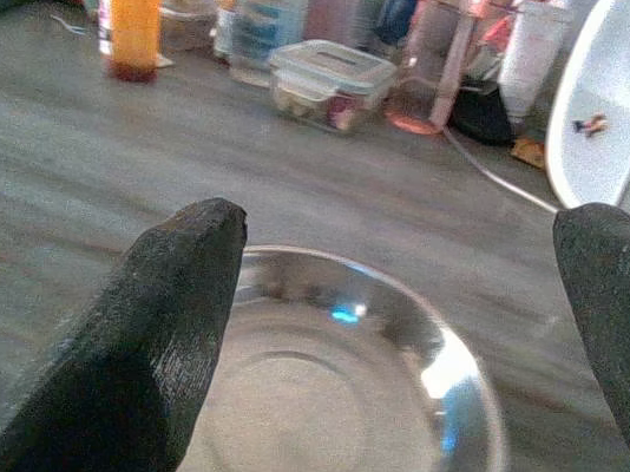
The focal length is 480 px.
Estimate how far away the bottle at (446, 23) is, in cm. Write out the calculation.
Real size ≈ 6.4 cm
Edges: (416, 13), (472, 32)
Size in the image = √((472 − 416)² + (32 − 13)²) = 59 px
Depth = focal length × real size ÷ size in the image = 480 × 6.4 ÷ 59 = 52.1 cm
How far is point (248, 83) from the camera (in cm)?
52.6
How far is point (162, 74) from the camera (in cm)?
48.1
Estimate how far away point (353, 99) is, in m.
0.456
